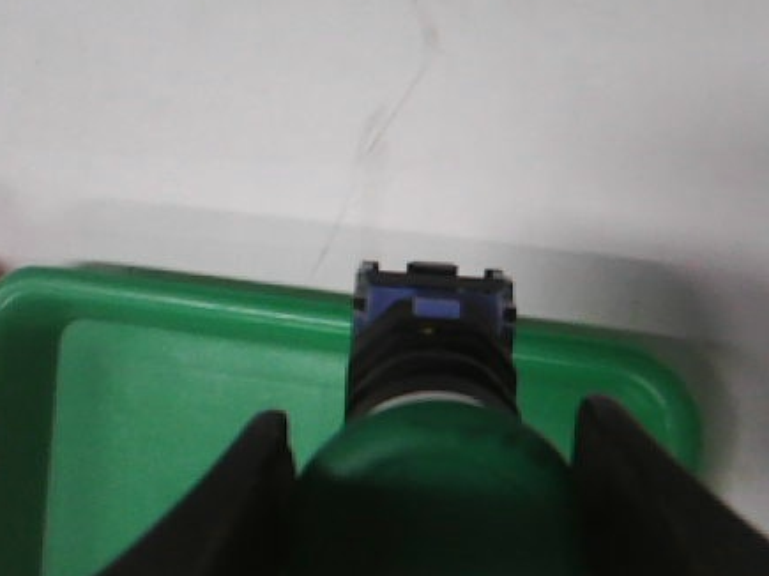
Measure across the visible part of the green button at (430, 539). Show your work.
Real size ≈ 3.4 cm
Edges: (292, 539), (577, 539)
Size in the image = 577 − 292 = 285 px
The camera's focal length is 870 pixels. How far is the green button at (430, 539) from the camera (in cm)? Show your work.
Depth = focal length × real size ÷ size in the image = 870 × 3.4 ÷ 285 = 10.4 cm
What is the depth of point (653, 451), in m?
0.10
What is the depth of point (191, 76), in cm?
32.0
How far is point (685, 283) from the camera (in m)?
0.29
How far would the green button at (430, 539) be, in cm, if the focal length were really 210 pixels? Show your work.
Depth = focal length × real size ÷ size in the image = 210 × 3.4 ÷ 285 = 2.5 cm
